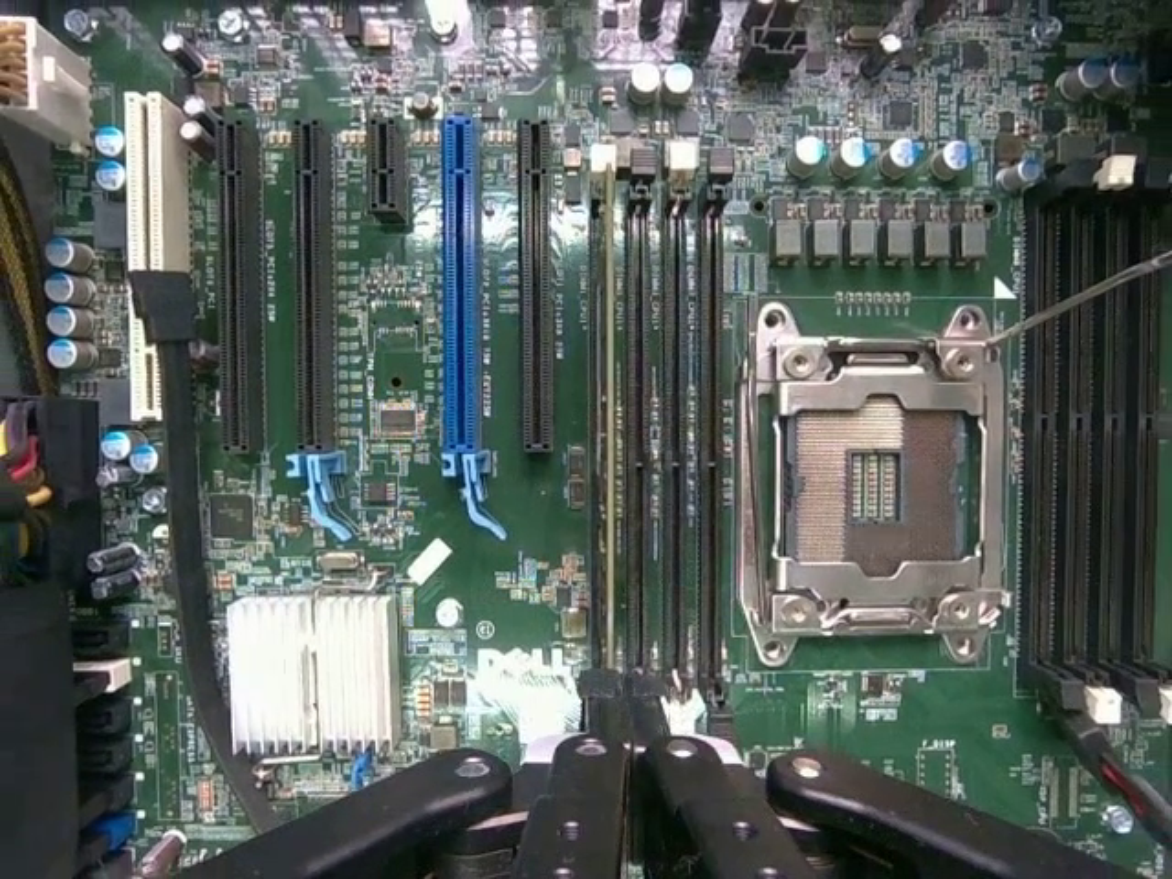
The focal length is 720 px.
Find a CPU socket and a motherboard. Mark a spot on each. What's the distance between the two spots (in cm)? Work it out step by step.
CPU socket: at (868, 438), depth ≈ 20.4 cm
Motherboard: at (599, 306), depth ≈ 20.2 cm
Offset across the image ≈ 8.5 cm
Depth offset = 20.4 - 20.2 = 0.2 cm
Straight-line distance = √(offset across the image² + depth offset²) = √(8.5² + 0.2²) = 8.5 cm
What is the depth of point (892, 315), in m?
0.21
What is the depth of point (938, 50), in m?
0.20
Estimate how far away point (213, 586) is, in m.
0.20
